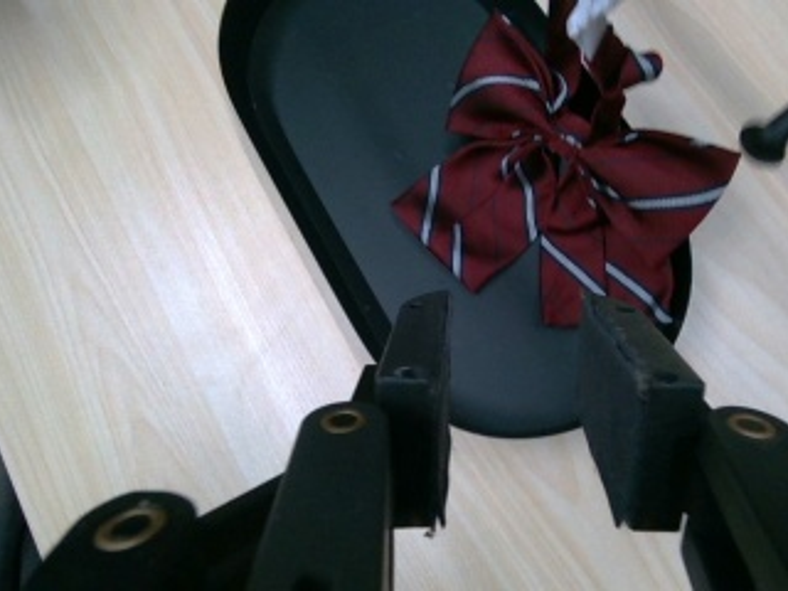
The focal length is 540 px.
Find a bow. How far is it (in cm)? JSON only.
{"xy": [579, 185], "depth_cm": 24.4}
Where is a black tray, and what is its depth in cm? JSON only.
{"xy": [341, 67], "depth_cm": 29.6}
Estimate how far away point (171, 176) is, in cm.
29.6
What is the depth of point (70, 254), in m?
0.292
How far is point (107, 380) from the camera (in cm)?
27.6
